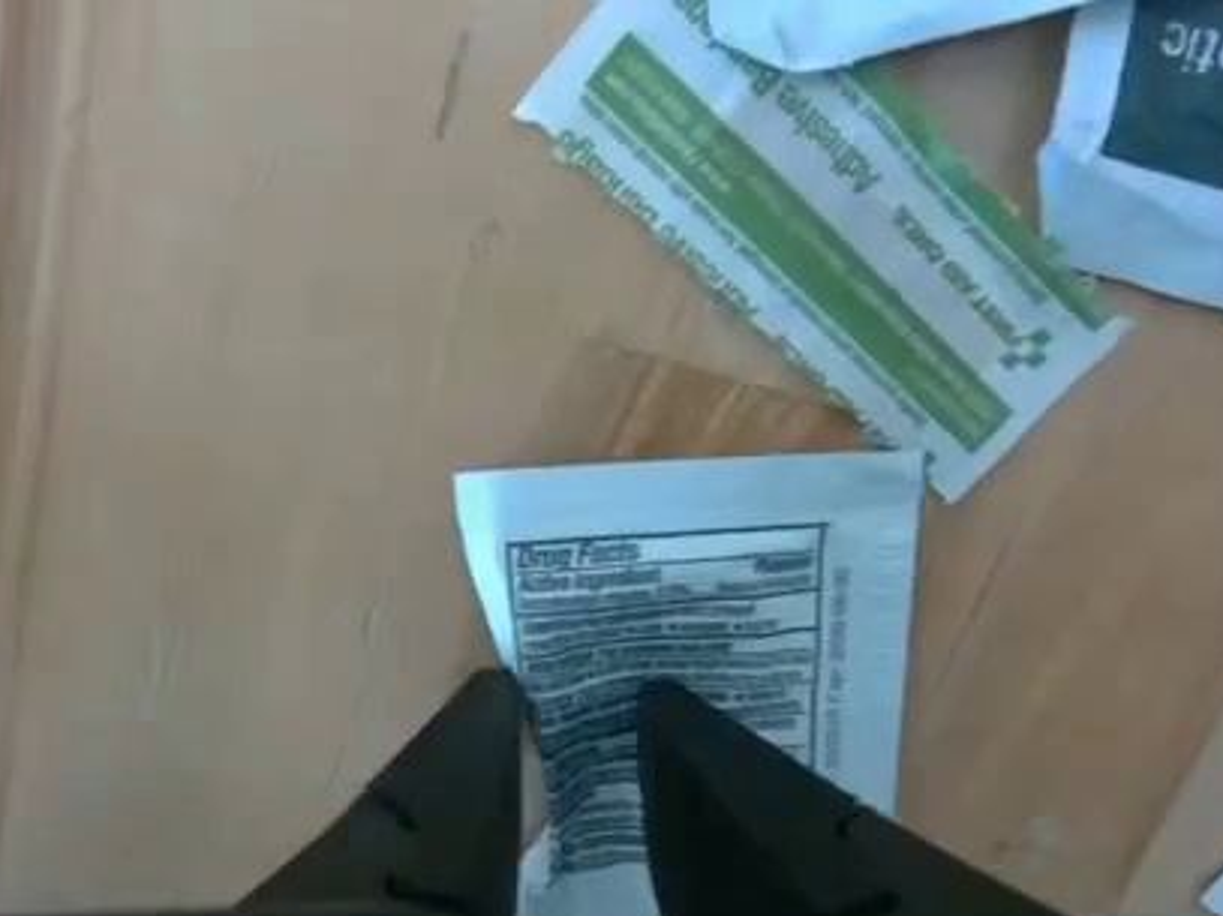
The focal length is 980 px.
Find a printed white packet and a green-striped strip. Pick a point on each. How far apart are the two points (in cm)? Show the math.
Printed white packet: pixel (704, 662), depth ≈ 10.9 cm
Green-striped strip: pixel (824, 226), depth ≈ 9.5 cm
Difference across the image ≈ 4.5 cm
Depth difference = 10.9 - 9.5 = 1.4 cm
Distance = √(difference across the image² + depth difference²) = √(4.5² + 1.4²) = 4.7 cm
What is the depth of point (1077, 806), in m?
0.114
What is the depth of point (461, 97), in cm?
9.2
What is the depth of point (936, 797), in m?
0.114
